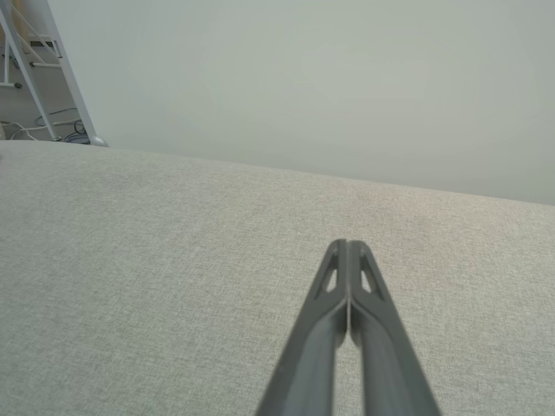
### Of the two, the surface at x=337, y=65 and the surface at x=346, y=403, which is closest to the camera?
surface at x=346, y=403

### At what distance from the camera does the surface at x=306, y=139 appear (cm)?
67.8

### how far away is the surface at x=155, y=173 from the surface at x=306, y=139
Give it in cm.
31.9

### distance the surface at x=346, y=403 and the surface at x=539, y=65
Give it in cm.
57.1

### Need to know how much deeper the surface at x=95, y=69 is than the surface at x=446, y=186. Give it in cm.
13.8

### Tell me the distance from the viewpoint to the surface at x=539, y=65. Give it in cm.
45.6

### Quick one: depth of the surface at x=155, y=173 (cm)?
46.5

